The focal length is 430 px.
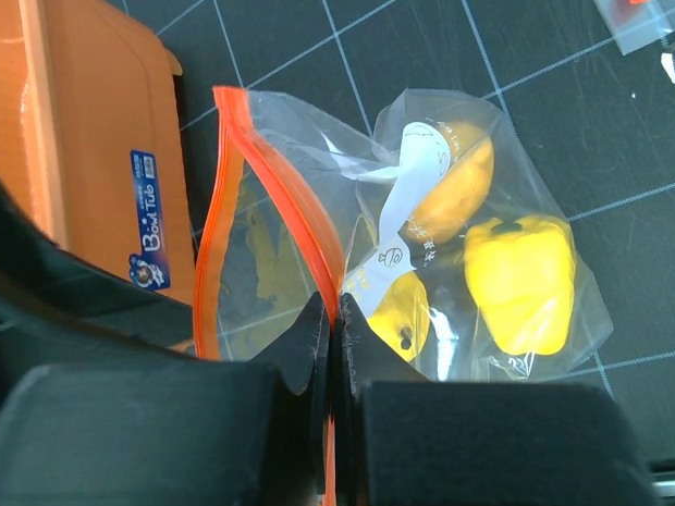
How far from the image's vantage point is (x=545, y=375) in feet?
1.039

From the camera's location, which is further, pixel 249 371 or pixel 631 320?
pixel 631 320

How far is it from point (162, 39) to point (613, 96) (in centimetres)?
42.6

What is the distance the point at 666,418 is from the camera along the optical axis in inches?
11.39

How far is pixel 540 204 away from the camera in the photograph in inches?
12.33

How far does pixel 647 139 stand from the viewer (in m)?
0.285

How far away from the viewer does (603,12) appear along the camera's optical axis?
0.290 metres

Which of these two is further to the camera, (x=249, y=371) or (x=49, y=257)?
(x=49, y=257)

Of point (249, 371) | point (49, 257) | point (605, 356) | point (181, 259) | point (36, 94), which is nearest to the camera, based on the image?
point (249, 371)

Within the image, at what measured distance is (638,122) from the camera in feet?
0.940

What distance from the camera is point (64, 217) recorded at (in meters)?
0.284

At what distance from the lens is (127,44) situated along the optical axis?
14.32 inches

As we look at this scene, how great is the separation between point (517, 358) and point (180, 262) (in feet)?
0.982

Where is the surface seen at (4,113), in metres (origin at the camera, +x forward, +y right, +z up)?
(0.491, -0.386, 0.162)

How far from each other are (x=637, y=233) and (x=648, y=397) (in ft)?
0.377

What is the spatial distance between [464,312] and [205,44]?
36.0 centimetres

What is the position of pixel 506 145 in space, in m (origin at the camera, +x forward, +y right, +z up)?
(0.320, 0.128, 0.081)
